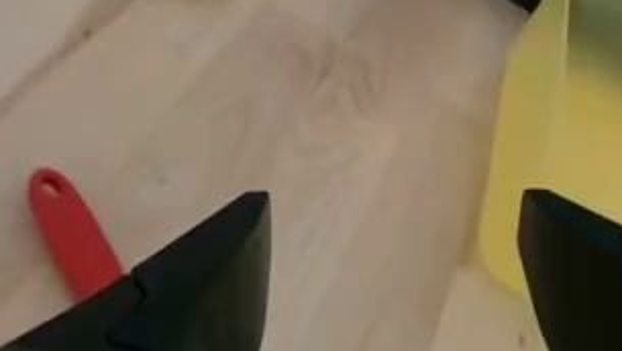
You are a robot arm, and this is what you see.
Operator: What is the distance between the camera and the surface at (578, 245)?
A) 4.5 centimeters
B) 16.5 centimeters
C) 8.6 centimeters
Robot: C
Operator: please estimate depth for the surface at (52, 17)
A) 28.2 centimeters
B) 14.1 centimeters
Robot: A
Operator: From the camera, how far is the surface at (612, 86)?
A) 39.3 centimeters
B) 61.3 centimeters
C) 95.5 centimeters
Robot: A
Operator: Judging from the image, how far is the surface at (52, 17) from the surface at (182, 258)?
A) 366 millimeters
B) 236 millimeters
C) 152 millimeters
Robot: B
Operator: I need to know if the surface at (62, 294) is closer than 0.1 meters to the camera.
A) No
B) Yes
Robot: A
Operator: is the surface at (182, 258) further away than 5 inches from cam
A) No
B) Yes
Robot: A
